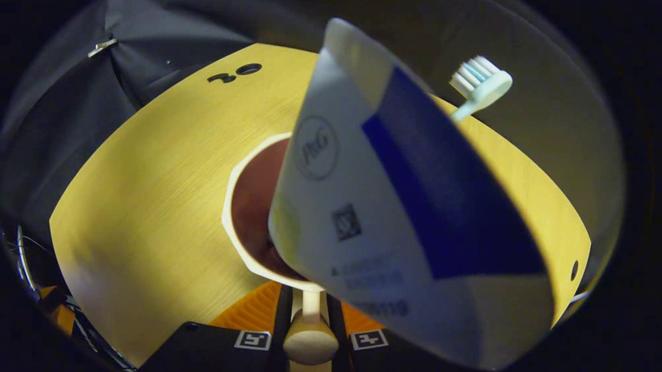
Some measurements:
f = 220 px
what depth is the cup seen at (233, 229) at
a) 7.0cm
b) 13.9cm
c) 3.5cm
a
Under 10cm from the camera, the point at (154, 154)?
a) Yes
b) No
b
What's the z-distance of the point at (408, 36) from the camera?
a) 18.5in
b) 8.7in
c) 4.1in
b
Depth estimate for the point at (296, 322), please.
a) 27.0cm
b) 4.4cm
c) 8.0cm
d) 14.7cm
c
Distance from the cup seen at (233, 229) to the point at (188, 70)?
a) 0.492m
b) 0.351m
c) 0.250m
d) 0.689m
d
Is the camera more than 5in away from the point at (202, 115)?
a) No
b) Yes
b
